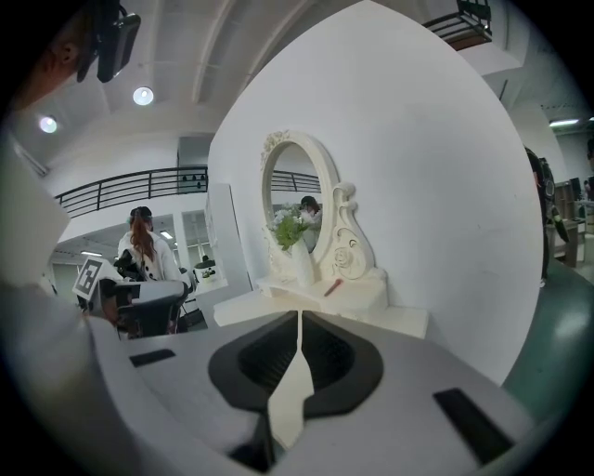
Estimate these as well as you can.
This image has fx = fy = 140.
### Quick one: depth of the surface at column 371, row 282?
about 39.8 cm

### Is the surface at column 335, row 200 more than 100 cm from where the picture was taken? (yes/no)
no

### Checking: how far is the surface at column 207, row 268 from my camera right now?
about 213.5 cm

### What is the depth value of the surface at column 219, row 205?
about 144.3 cm

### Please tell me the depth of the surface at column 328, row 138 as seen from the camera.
about 46.1 cm

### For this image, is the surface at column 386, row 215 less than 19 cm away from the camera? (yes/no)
no

